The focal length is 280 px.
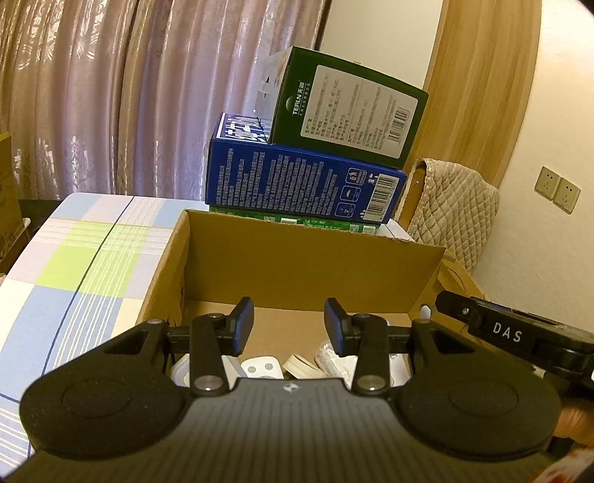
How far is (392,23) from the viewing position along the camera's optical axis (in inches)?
23.71

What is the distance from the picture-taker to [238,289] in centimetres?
33.0

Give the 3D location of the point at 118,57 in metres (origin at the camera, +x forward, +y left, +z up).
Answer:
(0.873, 0.772, 0.806)

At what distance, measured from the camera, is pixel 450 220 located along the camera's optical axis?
2.229ft

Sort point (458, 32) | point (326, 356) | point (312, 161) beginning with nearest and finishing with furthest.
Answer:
point (326, 356) → point (312, 161) → point (458, 32)

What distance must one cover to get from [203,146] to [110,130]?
19.27 inches

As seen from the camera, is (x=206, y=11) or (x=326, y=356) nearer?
(x=326, y=356)

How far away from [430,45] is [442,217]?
45.3 centimetres

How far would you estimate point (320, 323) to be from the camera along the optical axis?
0.350 meters

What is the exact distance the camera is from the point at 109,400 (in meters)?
0.045

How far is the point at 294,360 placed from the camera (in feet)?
0.844

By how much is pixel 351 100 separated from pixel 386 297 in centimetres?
26.7

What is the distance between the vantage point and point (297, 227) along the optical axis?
291mm

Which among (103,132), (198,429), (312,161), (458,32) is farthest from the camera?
(103,132)

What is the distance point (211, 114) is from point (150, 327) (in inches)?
50.76

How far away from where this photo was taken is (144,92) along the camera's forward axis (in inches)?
39.73

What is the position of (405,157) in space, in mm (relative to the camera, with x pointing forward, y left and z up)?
(371, -168, 115)

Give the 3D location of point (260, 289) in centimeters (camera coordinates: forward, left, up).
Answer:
(33.4, 3.6, -6.5)

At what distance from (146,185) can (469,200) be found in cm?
140.1

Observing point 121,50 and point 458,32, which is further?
point 121,50

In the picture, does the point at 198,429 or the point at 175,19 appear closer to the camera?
the point at 198,429

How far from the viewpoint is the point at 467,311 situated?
163 millimetres

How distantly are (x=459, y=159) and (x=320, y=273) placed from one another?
61.5 cm
